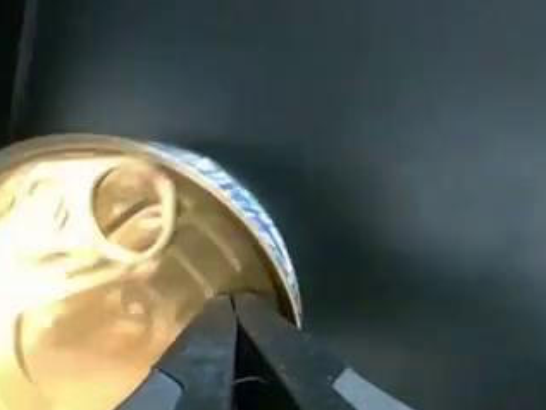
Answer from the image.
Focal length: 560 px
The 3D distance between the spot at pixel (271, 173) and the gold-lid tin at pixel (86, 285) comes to 49 mm.
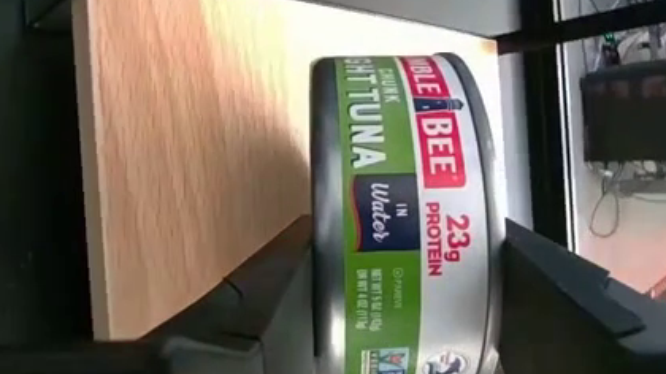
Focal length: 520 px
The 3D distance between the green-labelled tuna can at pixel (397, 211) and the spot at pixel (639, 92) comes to 2880 mm.
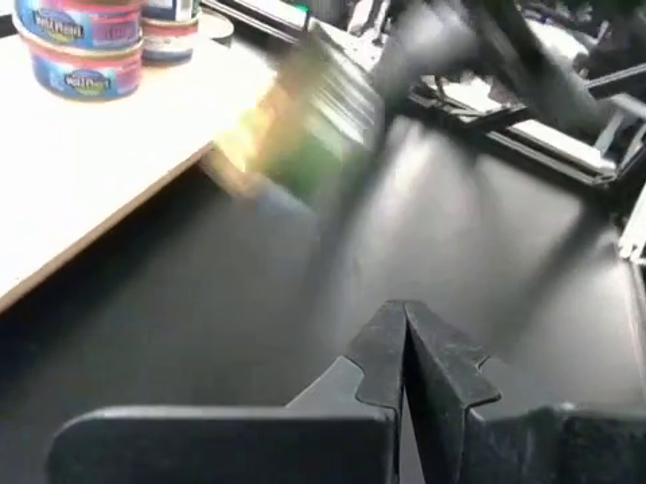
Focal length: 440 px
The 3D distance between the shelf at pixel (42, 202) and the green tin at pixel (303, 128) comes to 201 mm.
